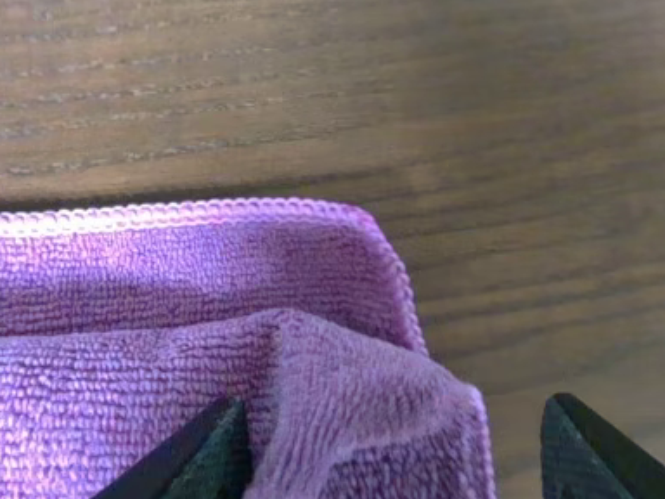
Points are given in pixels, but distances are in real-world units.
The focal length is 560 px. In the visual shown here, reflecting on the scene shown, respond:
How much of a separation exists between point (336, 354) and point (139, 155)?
6.9 centimetres

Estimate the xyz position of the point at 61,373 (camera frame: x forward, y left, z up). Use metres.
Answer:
(0.106, 0.048, -0.022)

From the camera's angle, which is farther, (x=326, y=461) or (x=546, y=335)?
(x=546, y=335)

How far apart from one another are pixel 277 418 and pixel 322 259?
38 mm

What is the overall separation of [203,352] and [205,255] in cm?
2.4

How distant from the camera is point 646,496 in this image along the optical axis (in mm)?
61

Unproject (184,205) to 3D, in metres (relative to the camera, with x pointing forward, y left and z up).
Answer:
(0.128, 0.032, 0.010)

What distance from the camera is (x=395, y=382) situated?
3.46 inches

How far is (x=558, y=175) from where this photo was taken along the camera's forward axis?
13.5cm

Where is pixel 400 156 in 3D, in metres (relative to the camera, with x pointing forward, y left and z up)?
(0.134, -0.017, 0.022)

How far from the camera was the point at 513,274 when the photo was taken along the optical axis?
13.0cm

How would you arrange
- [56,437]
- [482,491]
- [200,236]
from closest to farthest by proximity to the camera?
1. [482,491]
2. [56,437]
3. [200,236]

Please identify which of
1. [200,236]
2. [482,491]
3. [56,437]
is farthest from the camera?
[200,236]

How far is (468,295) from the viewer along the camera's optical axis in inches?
5.06

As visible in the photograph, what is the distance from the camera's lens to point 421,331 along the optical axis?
0.127 metres

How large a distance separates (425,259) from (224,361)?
51 millimetres

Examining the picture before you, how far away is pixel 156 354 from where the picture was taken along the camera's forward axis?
0.353 feet

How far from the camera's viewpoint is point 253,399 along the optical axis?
10.1cm

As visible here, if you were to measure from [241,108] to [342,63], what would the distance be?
0.089 feet

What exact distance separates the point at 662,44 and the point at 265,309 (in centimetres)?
12.6

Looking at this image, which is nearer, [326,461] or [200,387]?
[326,461]

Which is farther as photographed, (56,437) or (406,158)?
(406,158)

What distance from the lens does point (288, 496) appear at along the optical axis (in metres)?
0.079
